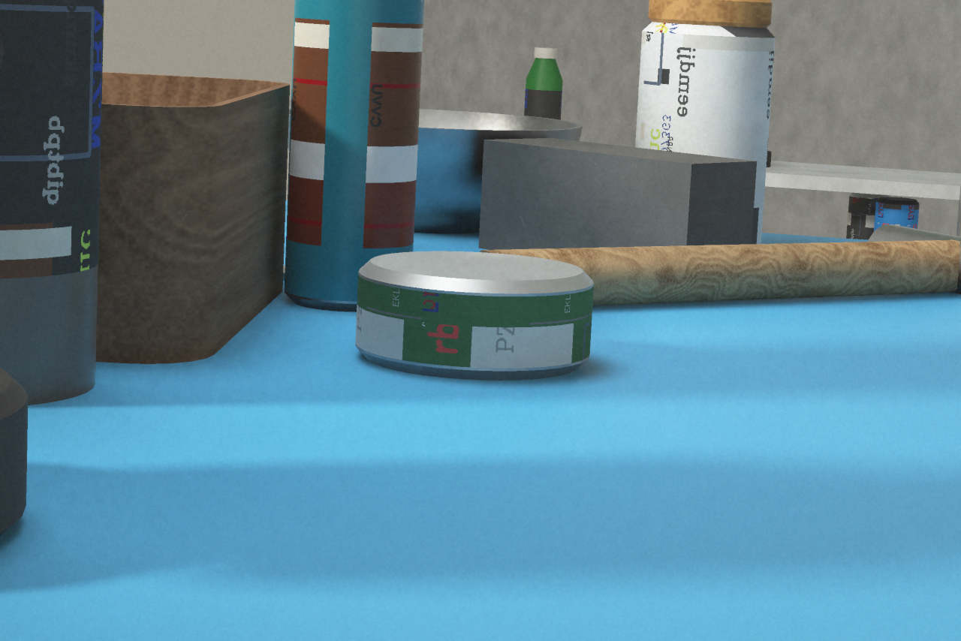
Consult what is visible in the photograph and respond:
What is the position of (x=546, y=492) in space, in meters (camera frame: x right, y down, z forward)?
(0.018, 0.047, 0.591)

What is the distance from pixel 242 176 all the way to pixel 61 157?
0.503 feet

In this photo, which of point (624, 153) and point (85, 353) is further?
point (624, 153)

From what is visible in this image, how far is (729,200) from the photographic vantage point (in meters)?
1.05

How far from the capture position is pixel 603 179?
1.06m

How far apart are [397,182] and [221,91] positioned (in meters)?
0.11

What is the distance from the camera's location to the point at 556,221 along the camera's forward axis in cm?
108.7

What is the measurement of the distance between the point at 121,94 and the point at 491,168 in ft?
0.76

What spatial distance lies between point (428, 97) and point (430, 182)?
16.459 ft

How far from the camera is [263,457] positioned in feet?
2.02

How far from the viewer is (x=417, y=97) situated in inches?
35.13

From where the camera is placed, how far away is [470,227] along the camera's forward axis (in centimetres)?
117.7

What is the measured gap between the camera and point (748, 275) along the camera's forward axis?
3.157 ft

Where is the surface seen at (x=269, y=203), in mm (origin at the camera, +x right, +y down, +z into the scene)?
(-86, -48, 886)

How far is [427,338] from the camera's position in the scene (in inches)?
29.51

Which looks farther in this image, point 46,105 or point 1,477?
point 46,105

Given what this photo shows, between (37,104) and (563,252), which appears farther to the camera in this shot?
(563,252)
